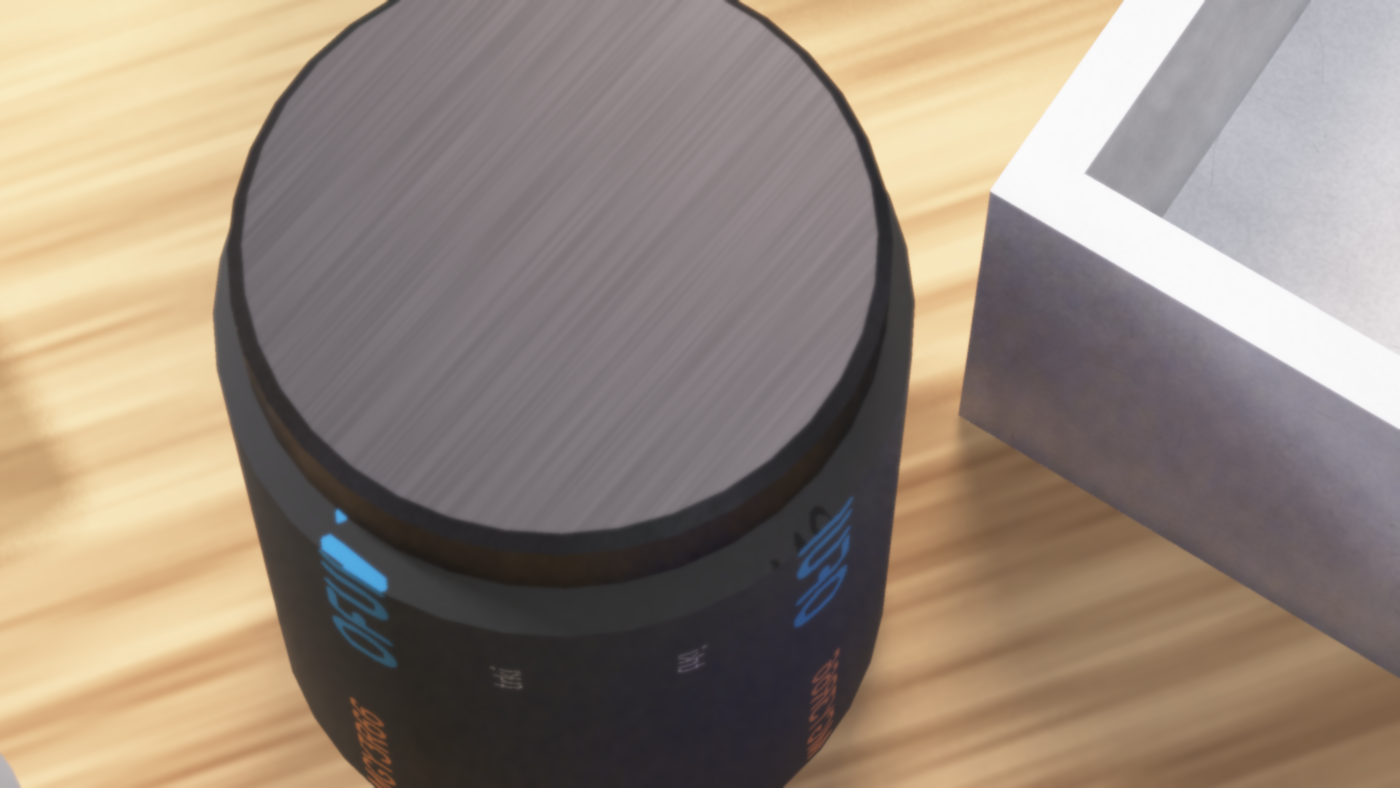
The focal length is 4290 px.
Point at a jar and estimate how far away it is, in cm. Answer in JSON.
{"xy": [569, 392], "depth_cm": 51.5}
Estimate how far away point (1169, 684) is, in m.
0.624
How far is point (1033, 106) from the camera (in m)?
0.662
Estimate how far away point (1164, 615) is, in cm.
62.8
